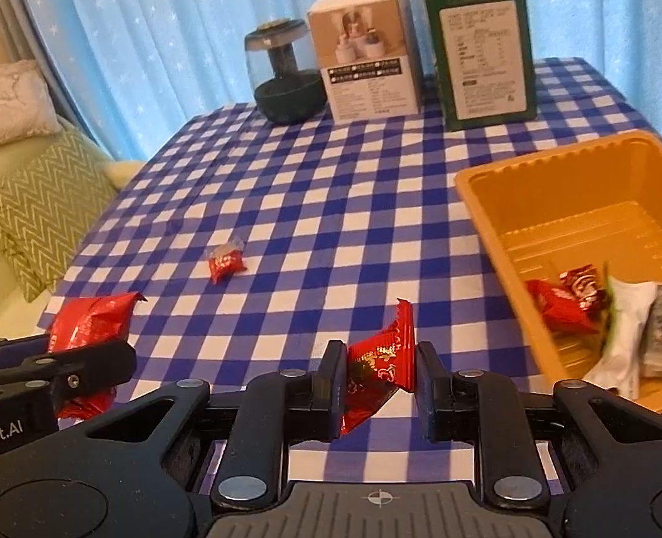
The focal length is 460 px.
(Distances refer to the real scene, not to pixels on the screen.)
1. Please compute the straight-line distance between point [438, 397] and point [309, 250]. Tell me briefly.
Approximately 39.4 cm.
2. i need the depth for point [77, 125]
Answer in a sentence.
It's 144.2 cm away.
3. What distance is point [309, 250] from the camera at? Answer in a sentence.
Its depth is about 48.5 cm.
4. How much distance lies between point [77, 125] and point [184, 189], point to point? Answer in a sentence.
It's about 109.9 cm.
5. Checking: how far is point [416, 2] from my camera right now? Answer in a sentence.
The camera is 63.4 cm from point [416, 2].
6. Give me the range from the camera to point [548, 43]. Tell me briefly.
Maybe 72.5 cm.
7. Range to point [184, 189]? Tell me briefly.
Roughly 67.4 cm.
